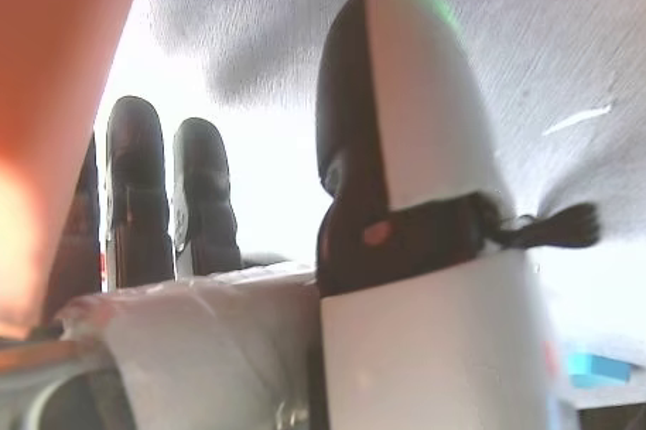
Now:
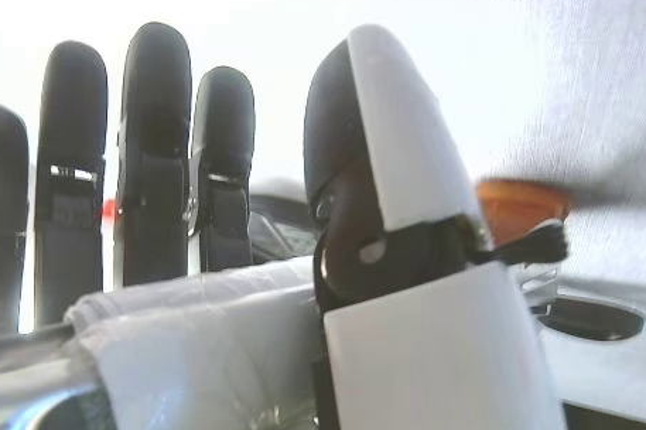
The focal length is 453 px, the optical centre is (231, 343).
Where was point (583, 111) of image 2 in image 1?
[533, 255]
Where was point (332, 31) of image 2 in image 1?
hidden
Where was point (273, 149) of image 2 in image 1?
[279, 236]
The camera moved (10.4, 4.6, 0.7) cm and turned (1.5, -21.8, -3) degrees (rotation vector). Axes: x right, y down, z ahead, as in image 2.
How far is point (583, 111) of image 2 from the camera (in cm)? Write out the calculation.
Same point in image 1: (533, 255)
Lens distortion: too large to triangulate
Depth ≈ 13.6 cm
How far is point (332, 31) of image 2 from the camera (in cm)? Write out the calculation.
Same point in image 1: hidden, so can't triangulate
Depth ≈ 14.1 cm
